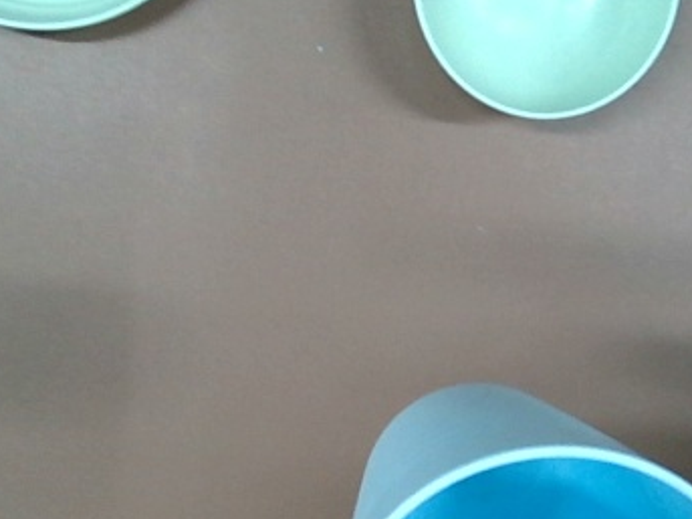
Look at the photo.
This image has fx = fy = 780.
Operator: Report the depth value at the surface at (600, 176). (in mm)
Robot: 456 millimetres from the camera.
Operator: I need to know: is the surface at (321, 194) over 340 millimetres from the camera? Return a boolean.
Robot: true
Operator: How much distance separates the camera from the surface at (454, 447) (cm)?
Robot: About 14.4 centimetres from the camera.
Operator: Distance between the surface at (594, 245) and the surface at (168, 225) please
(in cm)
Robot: Best guess: 24.9 centimetres.
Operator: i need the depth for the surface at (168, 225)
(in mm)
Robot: It's about 453 millimetres away.
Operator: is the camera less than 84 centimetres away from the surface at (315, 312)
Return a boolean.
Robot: true
